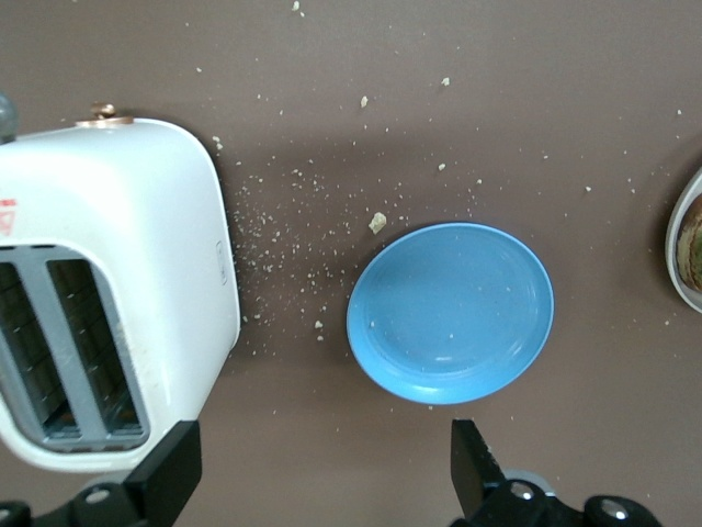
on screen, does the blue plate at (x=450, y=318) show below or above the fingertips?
above
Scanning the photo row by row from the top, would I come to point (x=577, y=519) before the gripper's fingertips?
no
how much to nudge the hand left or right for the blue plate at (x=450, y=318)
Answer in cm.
right: 10.6 centimetres
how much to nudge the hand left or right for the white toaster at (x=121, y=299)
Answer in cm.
left: 12.3 centimetres
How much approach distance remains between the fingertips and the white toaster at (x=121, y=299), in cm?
approximately 8.0 centimetres
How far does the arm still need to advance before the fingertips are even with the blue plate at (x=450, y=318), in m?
approximately 0.265 metres
